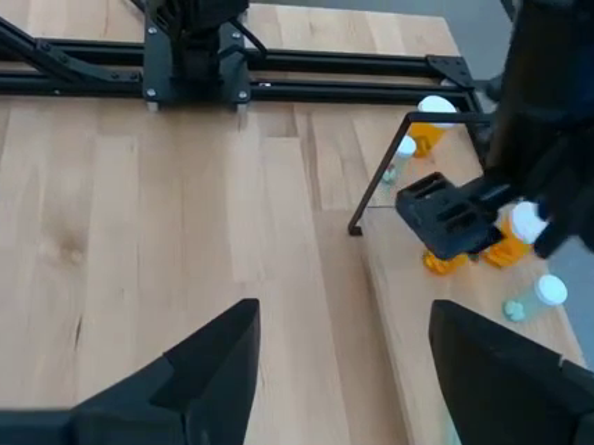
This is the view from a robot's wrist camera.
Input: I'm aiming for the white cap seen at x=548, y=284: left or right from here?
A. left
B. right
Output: B
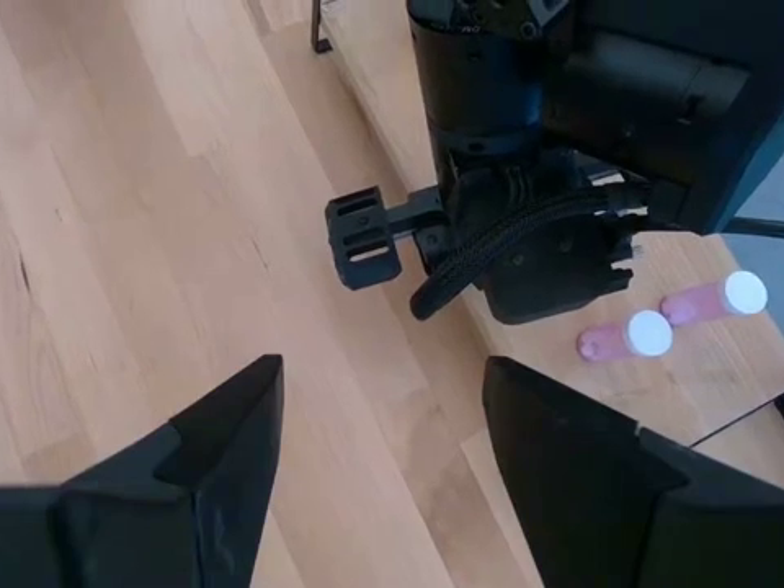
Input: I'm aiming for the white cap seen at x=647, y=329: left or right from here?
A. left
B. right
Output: B
